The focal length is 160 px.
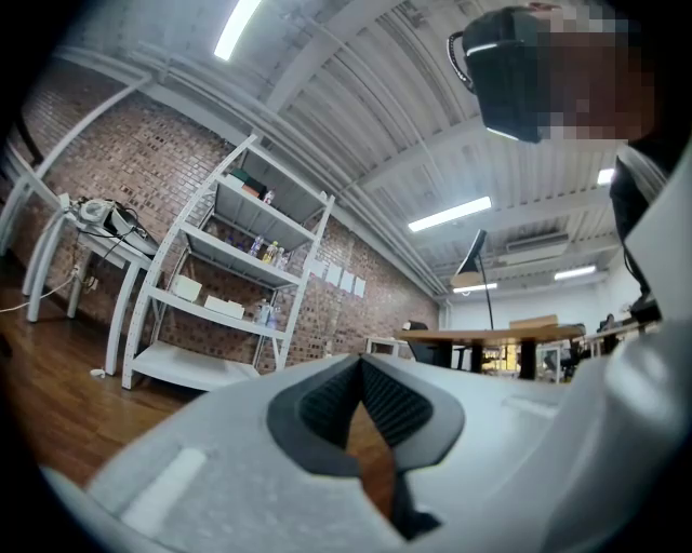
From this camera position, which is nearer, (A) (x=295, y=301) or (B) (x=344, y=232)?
(A) (x=295, y=301)

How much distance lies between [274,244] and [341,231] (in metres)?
1.402

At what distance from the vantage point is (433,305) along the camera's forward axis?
490.8 centimetres

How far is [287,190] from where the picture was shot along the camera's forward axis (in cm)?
140.0

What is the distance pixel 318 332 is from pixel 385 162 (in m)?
2.361

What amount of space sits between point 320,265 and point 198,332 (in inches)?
58.31

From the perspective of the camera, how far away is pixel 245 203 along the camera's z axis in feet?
3.532

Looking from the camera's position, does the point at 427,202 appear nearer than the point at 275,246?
No

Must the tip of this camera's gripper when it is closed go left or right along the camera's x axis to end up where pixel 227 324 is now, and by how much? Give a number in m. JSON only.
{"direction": "left", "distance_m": 0.685}

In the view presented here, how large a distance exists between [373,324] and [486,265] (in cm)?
326.1

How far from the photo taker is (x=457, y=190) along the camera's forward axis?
79.72 inches

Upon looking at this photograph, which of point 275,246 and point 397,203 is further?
point 397,203

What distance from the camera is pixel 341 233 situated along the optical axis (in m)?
2.386

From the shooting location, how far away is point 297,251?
6.046 ft

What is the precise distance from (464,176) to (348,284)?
7.557ft

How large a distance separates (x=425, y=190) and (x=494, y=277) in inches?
142.48

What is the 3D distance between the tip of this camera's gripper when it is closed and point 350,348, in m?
2.322

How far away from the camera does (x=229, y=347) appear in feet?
3.925

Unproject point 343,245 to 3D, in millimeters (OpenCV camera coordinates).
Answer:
(-51, -458, 2392)

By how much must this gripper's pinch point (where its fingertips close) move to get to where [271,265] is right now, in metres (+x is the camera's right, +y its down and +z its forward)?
(-0.569, -0.138, 1.049)

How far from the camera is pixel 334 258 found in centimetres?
223.3

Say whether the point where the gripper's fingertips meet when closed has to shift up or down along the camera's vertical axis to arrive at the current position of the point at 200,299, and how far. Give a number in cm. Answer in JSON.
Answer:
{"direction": "down", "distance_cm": 14.5}

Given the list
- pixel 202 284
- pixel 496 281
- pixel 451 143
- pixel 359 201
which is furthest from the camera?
pixel 496 281

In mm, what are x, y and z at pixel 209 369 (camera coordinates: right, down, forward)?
(-926, 632, 815)

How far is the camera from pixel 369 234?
9.567 feet

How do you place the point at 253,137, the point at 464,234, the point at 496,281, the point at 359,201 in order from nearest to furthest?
1. the point at 253,137
2. the point at 359,201
3. the point at 464,234
4. the point at 496,281

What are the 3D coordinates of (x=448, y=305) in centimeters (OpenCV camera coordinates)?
(330.8, 93.9, 479.0)
